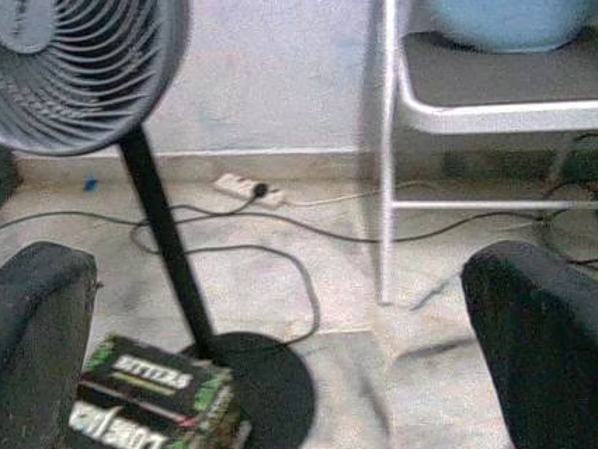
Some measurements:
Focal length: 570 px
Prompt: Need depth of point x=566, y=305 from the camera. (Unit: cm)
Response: 7.7 cm

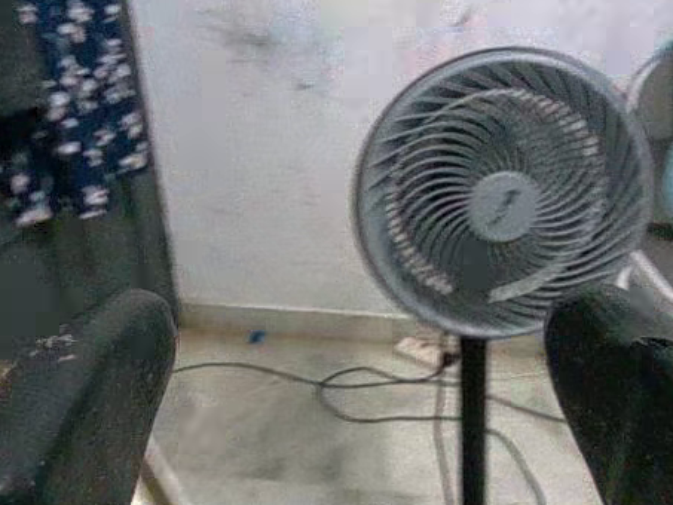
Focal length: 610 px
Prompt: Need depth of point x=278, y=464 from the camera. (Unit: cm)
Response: 108.8 cm

